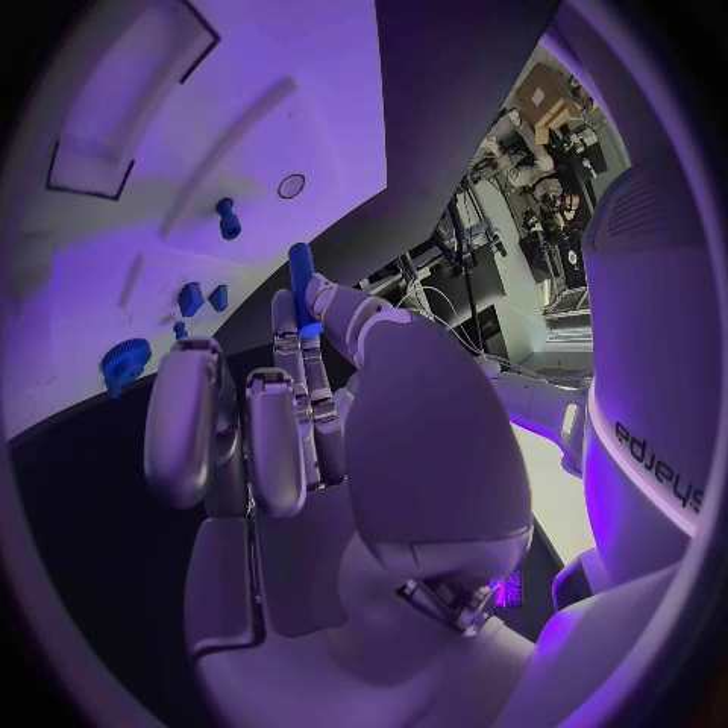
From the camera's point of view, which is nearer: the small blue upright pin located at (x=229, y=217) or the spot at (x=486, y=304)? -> the small blue upright pin located at (x=229, y=217)
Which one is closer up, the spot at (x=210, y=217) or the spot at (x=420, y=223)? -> the spot at (x=210, y=217)
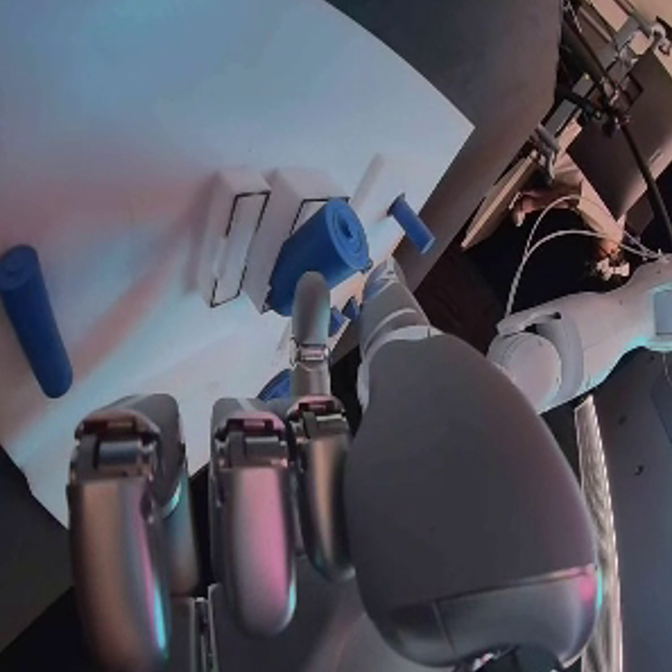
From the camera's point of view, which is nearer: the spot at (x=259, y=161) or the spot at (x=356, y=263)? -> the spot at (x=259, y=161)
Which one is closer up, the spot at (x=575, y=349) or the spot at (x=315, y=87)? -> the spot at (x=315, y=87)
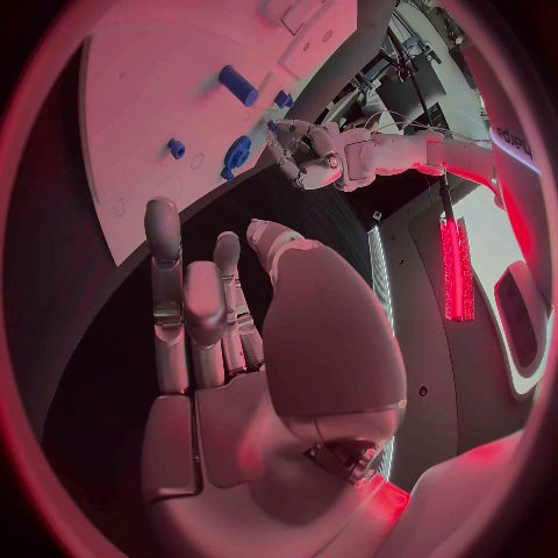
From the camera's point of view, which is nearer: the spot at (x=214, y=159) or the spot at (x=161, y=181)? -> the spot at (x=161, y=181)
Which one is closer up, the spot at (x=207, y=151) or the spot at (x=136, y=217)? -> the spot at (x=136, y=217)
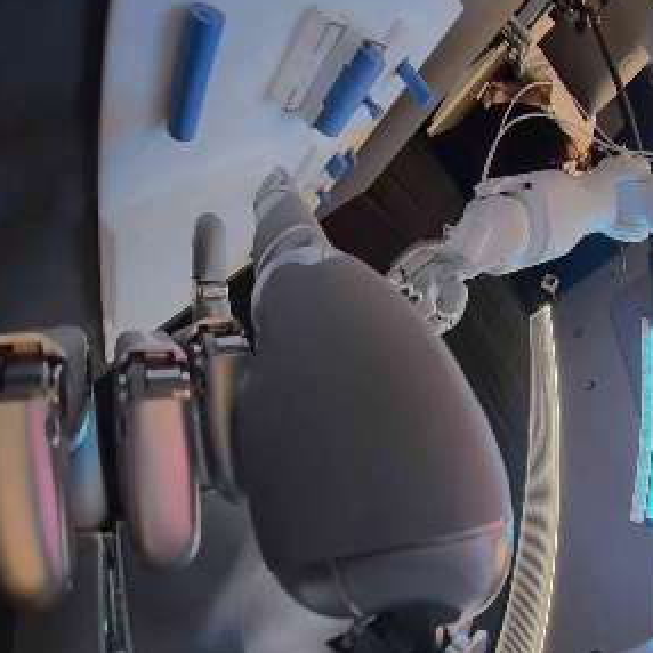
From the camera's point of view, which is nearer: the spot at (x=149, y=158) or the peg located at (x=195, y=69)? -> the peg located at (x=195, y=69)
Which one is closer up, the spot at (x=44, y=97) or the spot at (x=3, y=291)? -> the spot at (x=44, y=97)
